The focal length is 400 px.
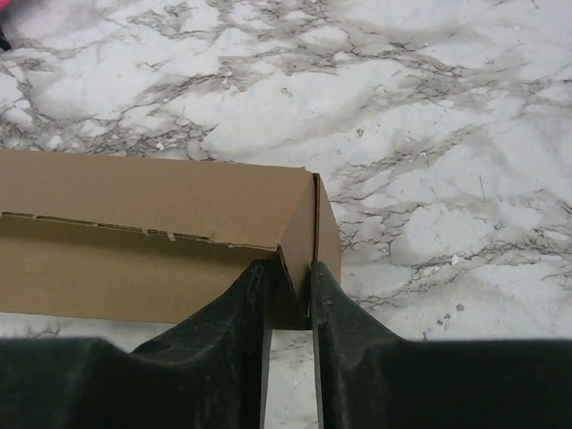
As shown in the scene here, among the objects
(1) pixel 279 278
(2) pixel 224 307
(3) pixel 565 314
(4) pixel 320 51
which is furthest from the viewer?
(4) pixel 320 51

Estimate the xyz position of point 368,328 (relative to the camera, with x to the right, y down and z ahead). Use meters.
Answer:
(0.017, 0.024, 0.084)

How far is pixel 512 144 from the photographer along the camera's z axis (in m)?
0.326

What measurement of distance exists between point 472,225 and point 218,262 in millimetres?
236

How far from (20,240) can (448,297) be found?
0.279 metres

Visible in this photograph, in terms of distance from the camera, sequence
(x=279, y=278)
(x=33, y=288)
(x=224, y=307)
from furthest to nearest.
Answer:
1. (x=33, y=288)
2. (x=279, y=278)
3. (x=224, y=307)

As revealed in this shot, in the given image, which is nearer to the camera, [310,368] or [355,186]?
[310,368]

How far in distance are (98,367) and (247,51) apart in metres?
0.397

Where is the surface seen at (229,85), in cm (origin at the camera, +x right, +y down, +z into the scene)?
(-5.3, -12.2, 38.7)

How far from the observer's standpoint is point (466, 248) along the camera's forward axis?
0.314 meters

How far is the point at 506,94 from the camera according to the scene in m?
0.337

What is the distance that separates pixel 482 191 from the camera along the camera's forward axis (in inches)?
12.68

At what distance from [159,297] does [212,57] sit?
29.5 cm

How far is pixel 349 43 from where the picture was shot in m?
0.375

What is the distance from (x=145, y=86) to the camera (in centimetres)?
40.3

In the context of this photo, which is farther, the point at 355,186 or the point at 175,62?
the point at 175,62

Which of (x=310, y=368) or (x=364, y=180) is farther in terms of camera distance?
(x=364, y=180)

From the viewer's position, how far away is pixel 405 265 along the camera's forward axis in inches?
12.58

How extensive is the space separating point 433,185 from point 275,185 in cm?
20.9

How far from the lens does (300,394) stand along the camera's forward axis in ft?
1.022

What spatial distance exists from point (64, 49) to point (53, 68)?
0.023 m

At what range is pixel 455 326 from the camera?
30.3 cm

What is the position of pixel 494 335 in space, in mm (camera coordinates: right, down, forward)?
(158, 92, 296)
